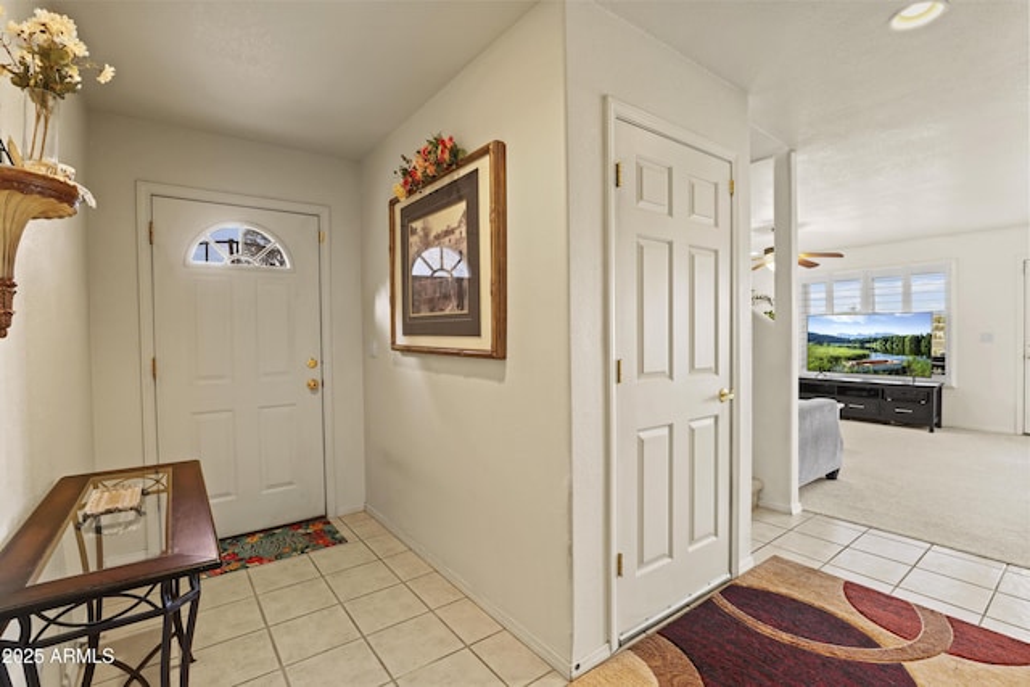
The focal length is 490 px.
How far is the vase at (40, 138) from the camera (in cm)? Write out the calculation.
Edge pixels: (42, 91), (40, 171)
Physical size: about 18.7 cm
Apparent size = sqrt((42 - 40)^2 + (171 - 91)^2) = 80 px
Distance = focal length * physical size / apparent size = 490 * 18.7 / 80 = 114.5 cm
